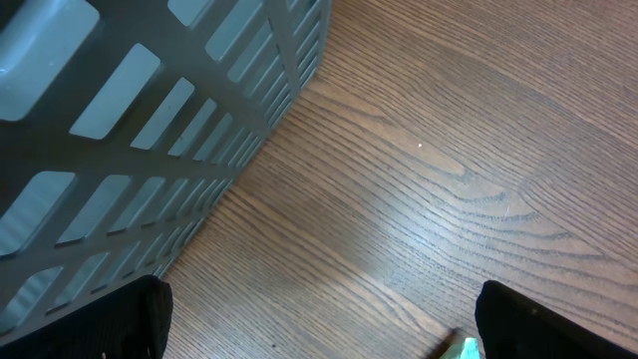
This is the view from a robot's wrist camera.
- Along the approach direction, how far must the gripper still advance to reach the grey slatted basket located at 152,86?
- approx. 34mm
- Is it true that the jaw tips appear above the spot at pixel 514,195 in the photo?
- no
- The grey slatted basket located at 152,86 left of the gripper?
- yes
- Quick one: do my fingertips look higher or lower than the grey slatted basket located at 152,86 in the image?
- lower
